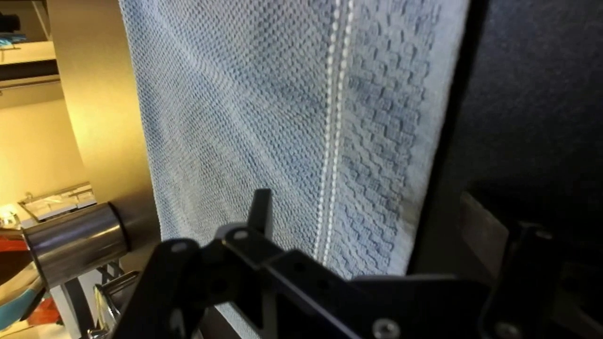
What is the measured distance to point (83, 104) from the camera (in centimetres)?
64.9

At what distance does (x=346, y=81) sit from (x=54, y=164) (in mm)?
3429

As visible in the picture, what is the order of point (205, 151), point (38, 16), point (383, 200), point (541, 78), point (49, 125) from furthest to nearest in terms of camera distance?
point (49, 125) > point (38, 16) > point (205, 151) > point (383, 200) > point (541, 78)

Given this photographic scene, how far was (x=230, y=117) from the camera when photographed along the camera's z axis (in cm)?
27.6

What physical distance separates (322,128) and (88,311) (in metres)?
1.665

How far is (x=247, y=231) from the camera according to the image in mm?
117

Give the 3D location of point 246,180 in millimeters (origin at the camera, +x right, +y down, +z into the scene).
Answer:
(-48, 9, 286)

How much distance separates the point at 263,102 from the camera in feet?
0.769

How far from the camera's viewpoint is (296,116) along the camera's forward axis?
217 mm

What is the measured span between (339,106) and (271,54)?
62mm

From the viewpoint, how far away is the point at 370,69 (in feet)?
0.562

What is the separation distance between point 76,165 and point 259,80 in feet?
11.098

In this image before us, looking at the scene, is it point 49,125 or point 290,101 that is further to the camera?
point 49,125

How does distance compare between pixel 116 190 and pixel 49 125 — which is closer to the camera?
pixel 116 190

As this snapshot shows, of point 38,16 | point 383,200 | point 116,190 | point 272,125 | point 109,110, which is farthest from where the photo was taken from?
point 38,16

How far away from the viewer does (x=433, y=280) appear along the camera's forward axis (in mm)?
98

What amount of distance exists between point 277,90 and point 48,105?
132.31 inches

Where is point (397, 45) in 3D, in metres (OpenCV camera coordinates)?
(0.043, -0.057, 0.158)

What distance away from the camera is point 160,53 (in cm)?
33.3

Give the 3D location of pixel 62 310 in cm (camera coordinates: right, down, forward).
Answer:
(-103.8, 60.8, 148.9)

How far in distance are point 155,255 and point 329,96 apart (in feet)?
0.420

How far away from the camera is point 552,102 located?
0.125m

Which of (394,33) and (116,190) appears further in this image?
(116,190)
